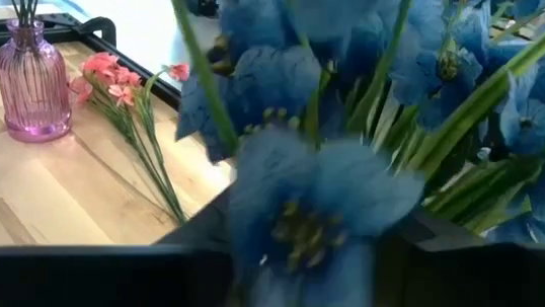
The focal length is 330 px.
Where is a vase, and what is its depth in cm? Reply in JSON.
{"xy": [29, 61], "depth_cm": 33.1}
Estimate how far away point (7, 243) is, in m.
0.269
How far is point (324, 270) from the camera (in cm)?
6.2
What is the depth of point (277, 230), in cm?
6.4
